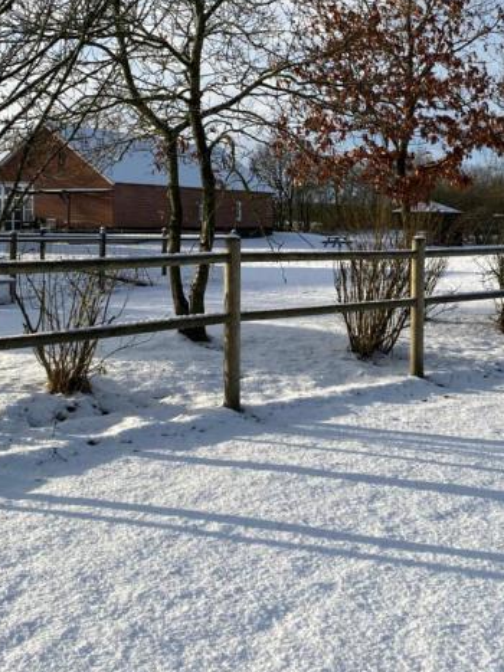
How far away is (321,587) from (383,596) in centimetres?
24

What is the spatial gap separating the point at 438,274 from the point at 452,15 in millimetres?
3717

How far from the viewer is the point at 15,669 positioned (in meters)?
2.86

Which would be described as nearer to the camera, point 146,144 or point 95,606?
point 95,606

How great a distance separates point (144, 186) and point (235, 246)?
42.3 metres

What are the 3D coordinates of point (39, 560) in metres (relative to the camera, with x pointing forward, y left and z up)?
(3.70, 0.87, -0.92)

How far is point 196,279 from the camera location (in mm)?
10385

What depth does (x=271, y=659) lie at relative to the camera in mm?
2926

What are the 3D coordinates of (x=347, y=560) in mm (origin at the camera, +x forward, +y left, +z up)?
(3737, -406, -937)

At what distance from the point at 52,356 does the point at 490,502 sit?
3.66 m

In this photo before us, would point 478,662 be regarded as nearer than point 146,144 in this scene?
Yes

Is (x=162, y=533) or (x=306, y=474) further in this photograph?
(x=306, y=474)

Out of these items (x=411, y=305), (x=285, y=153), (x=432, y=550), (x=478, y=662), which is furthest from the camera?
(x=285, y=153)

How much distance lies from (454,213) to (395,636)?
1219 cm

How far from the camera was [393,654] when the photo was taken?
2962 millimetres

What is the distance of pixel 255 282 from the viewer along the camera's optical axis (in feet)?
69.9

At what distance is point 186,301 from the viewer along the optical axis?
11.1 metres

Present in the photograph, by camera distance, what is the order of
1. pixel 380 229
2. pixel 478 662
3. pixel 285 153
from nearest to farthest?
pixel 478 662 < pixel 380 229 < pixel 285 153

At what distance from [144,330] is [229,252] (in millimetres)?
962

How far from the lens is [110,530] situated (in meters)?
4.05

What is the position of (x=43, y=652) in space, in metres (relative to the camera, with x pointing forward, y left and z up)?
(2.96, 0.68, -1.02)

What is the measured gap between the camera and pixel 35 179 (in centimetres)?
710

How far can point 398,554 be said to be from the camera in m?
3.80
